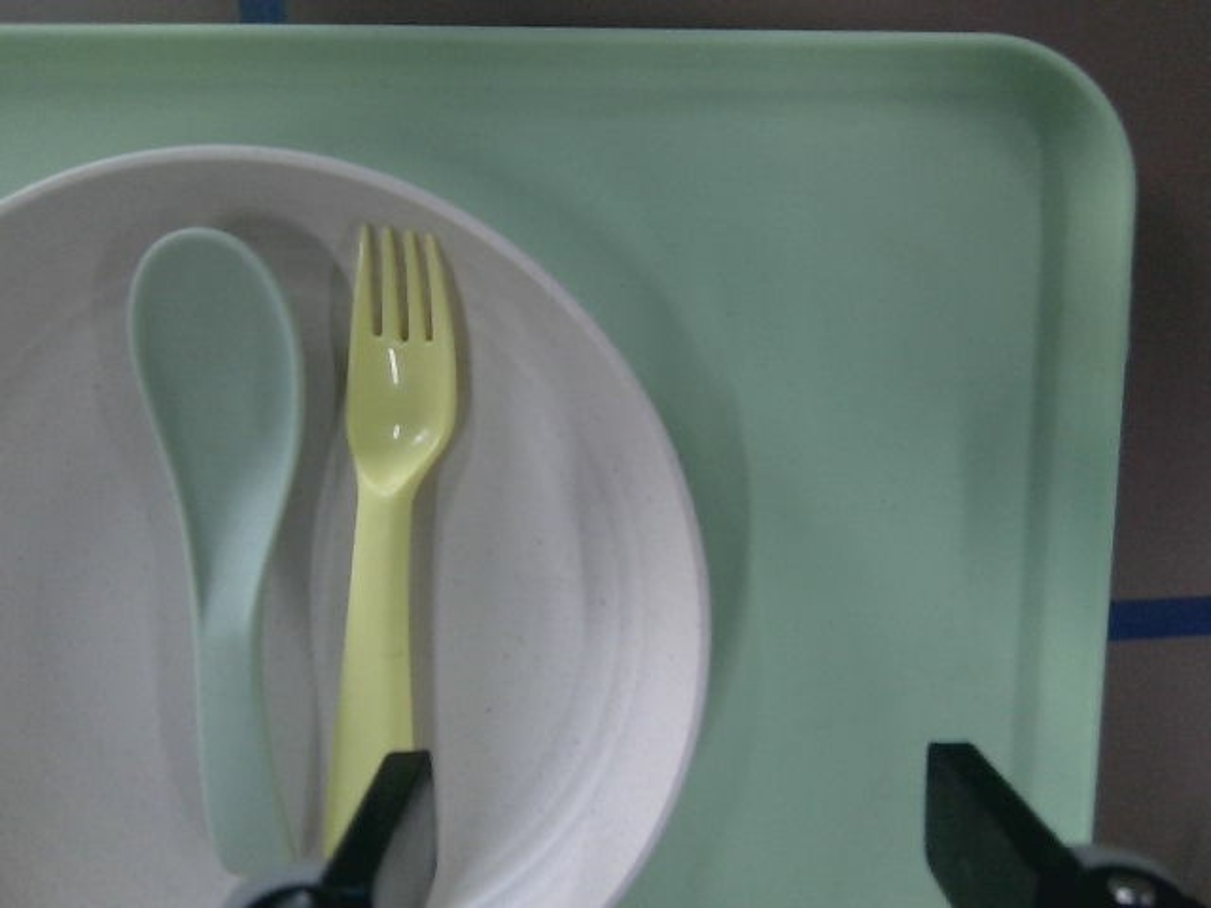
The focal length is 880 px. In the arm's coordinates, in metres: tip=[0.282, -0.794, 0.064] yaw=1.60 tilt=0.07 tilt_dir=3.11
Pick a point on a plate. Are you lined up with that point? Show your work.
Plate: pixel (564, 623)
Going straight down, the gripper lands at: (665, 719)
Offset right in the picture ≈ -0.022 m
Offset up in the picture ≈ 0.018 m
Picture right, in the arm's axes = (cos(yaw), sin(yaw)) = (cos(1.60), sin(1.60)) = (-0.029, 1.000)
Picture up, in the arm's axes = (-sin(yaw), cos(yaw)) = (-1.000, -0.029)
Move = offset right × picture right + offset up × picture up = -0.022 × (-0.029, 1.000) + 0.018 × (-1.000, -0.029) = (-0.017, -0.023) m
Target = tip + move = (0.282, -0.794) + (-0.017, -0.023) = (0.265, -0.817) m
Distance to move = √((-0.017)² + (-0.023)²) = 0.029 m
Lined up (within 0.02 m)? 0.029 ≥ 0.02, so no
